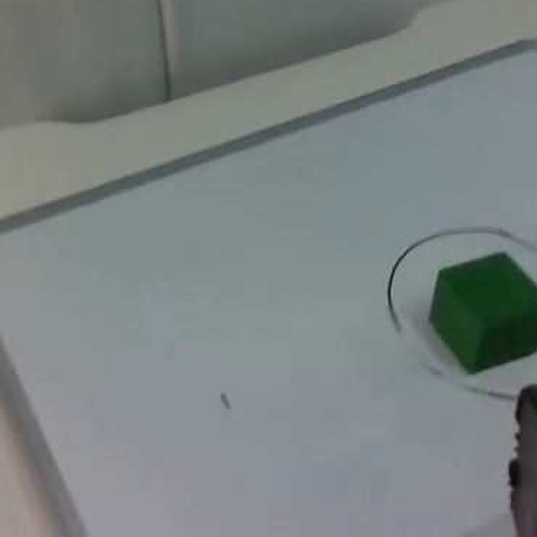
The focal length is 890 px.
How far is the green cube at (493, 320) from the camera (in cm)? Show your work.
True size ~ 6.7 cm
Opposite edges: (473, 260), (507, 362)
Size in the image = sqrt((507 - 473)**2 + (362 - 260)**2) = 108 px
Distance from the camera = focal length * true size / size in the image = 890 * 6.7 / 108 = 55.2 cm
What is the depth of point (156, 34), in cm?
82.3
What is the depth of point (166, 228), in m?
0.677
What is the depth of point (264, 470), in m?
0.510
